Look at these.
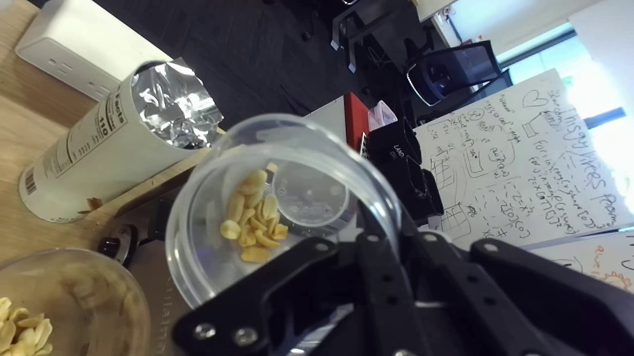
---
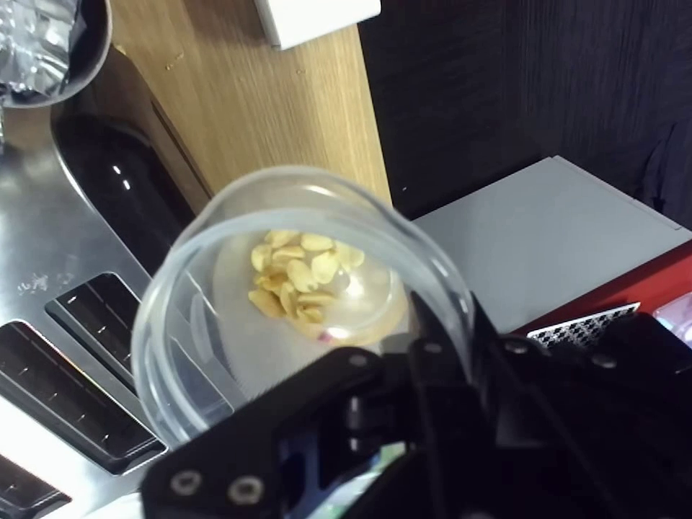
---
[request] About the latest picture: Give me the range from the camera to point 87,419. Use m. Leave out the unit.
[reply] 0.32
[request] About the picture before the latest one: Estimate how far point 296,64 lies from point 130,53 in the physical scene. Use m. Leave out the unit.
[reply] 2.31
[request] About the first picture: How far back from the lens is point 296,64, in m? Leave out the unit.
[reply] 2.60
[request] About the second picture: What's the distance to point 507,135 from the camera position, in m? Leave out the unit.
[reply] 1.60
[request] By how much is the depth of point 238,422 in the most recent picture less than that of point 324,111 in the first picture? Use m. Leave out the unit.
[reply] 1.63
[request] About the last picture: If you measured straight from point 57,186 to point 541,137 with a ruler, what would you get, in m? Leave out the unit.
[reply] 1.65
